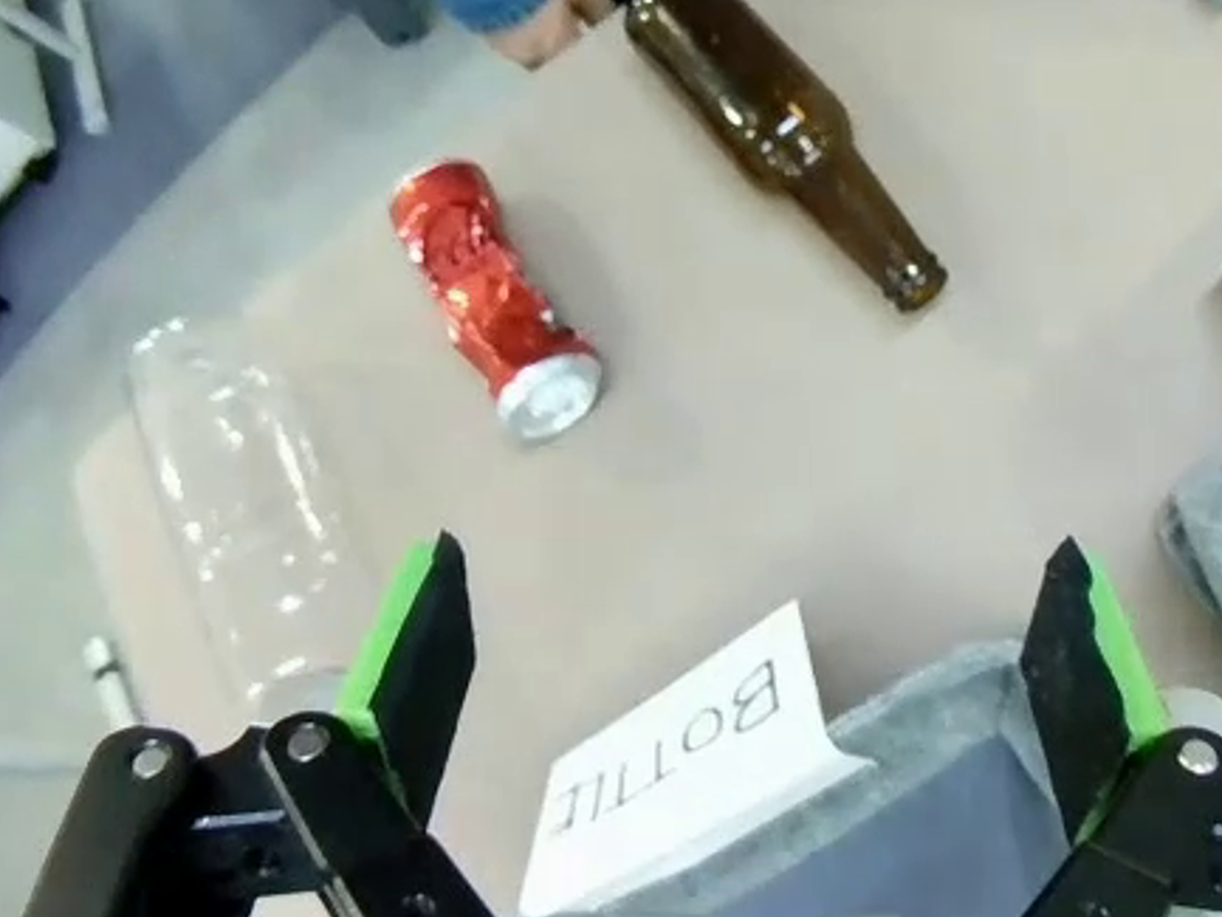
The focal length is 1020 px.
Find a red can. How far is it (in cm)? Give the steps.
Pixel: (498, 297)
Opposite edges: (415, 172), (574, 425)
Size in the image = √((574 − 415)² + (425 − 172)²) = 299 px
Real size ≈ 13.9 cm
Distance from the camera = focal length × real size / size in the image = 1020 × 13.9 / 299 = 47.4 cm
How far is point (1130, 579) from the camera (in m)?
0.369
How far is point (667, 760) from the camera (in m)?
0.351
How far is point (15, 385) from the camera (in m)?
1.986
